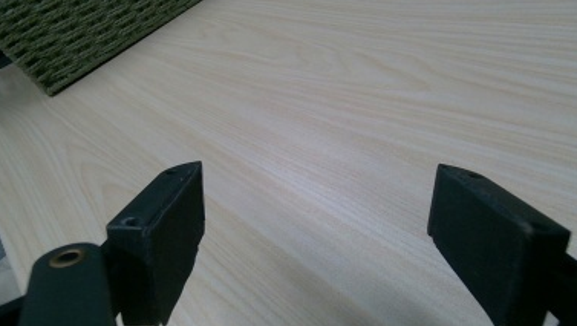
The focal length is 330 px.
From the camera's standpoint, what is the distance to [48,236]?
21.1 cm

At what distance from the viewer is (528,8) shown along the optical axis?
8.94 inches

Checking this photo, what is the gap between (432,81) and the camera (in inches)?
8.11

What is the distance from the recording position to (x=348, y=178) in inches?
6.93

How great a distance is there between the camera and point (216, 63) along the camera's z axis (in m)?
0.30

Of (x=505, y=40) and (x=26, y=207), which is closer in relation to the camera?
(x=505, y=40)

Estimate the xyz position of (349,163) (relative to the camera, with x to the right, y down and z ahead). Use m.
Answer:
(0.033, 0.000, 0.182)

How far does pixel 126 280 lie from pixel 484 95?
0.645 ft

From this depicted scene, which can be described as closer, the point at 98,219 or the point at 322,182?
the point at 322,182

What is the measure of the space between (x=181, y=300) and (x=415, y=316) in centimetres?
10.3

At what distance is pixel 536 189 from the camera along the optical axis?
0.473 feet

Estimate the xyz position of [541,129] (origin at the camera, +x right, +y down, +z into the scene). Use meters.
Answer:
(0.123, -0.016, 0.163)

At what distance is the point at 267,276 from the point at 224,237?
34 millimetres

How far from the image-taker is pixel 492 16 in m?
0.23

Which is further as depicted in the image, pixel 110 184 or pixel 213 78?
pixel 213 78

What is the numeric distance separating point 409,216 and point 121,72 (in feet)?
1.07

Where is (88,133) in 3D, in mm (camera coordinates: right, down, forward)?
(-173, -25, 283)

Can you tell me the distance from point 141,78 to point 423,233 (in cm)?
29.2

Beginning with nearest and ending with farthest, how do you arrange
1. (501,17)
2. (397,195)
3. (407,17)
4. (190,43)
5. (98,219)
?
(397,195) < (98,219) < (501,17) < (407,17) < (190,43)

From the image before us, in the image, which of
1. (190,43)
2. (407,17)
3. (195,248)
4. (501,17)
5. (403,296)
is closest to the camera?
(195,248)

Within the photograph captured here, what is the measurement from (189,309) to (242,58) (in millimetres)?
212

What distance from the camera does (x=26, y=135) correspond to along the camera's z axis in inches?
12.31

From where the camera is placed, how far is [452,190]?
3.49 inches
